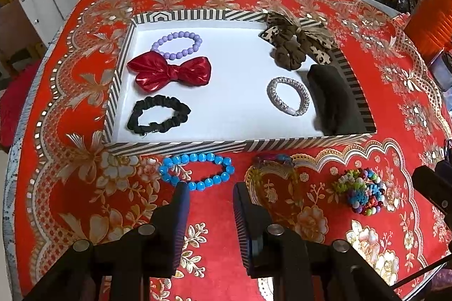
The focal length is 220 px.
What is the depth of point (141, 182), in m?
0.22
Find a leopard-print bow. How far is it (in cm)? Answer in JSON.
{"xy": [313, 41], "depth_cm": 30.8}
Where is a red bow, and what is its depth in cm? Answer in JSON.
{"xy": [156, 73], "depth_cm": 26.3}
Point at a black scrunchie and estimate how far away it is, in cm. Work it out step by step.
Position in the image: (179, 118)
Endpoints: (130, 117), (190, 110)
Size in pixels = sqrt((190 - 130)^2 + (117 - 110)^2) = 60 px
Physical size: about 7.1 cm
Depth = focal length * physical size / size in pixels = 220 * 7.1 / 60 = 26.0 cm
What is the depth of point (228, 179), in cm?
23.0
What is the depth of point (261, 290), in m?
0.18
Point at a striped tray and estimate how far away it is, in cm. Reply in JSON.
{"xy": [132, 148], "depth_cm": 21.1}
